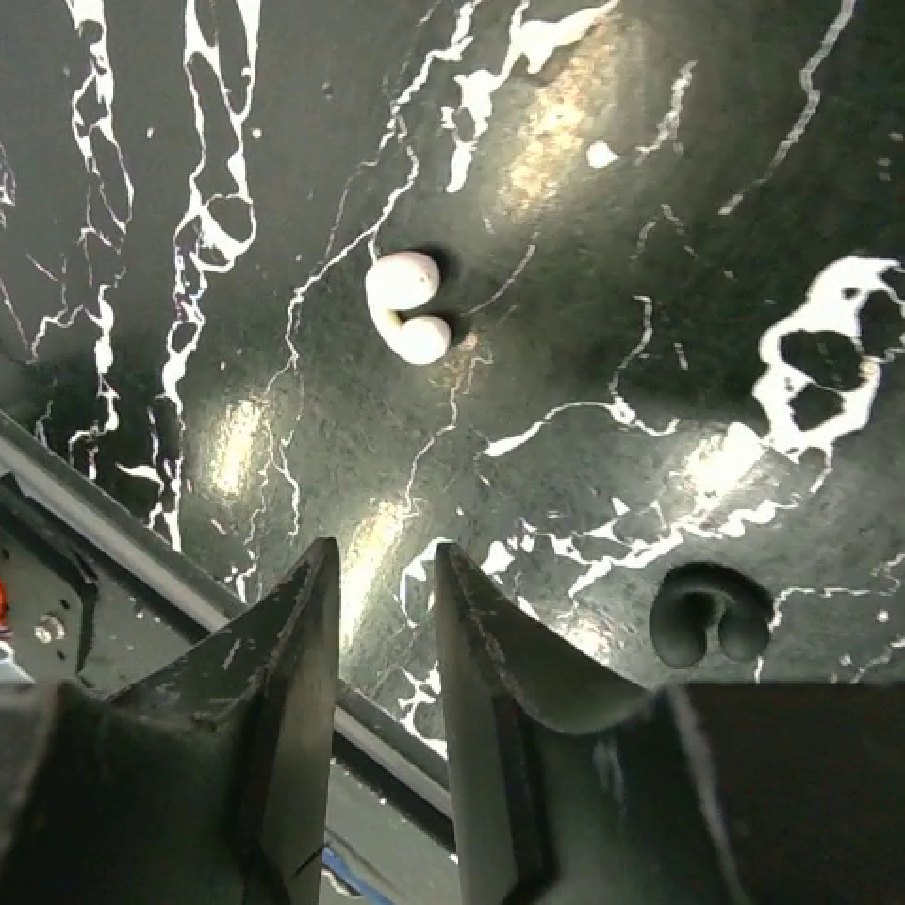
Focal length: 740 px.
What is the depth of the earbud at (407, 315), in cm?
18.3
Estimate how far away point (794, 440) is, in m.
0.159
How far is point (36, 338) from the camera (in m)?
0.282
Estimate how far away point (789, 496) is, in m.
0.164
